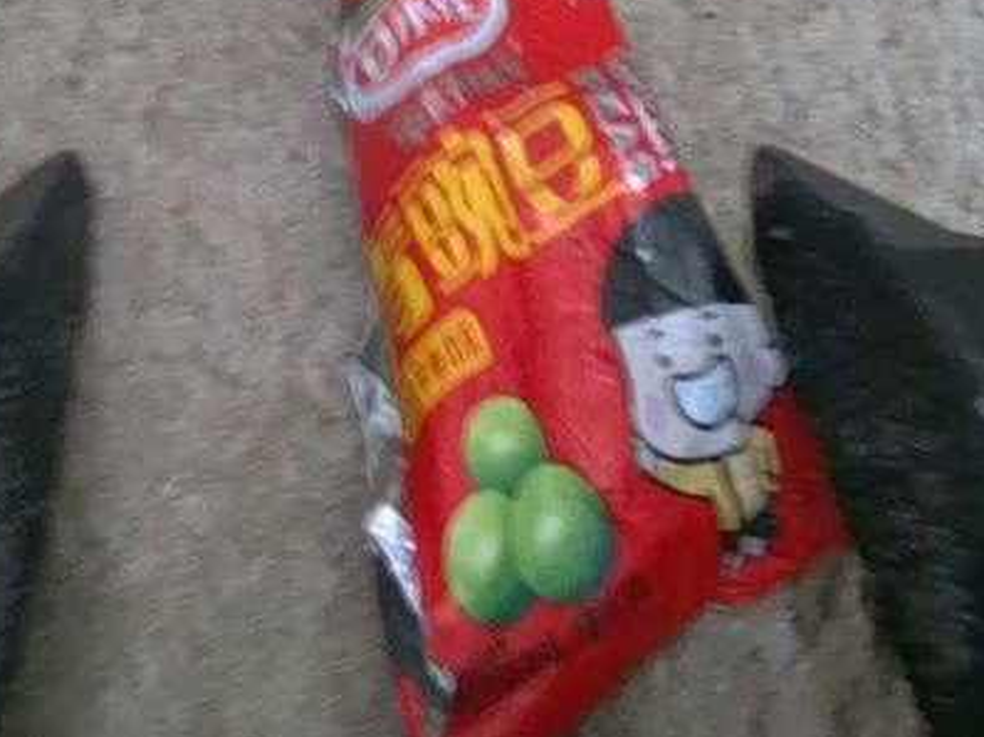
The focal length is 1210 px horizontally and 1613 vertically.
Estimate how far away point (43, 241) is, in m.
0.115
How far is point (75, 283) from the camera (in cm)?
13.0
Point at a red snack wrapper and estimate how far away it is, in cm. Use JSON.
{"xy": [589, 438], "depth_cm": 12.1}
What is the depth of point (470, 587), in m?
0.118
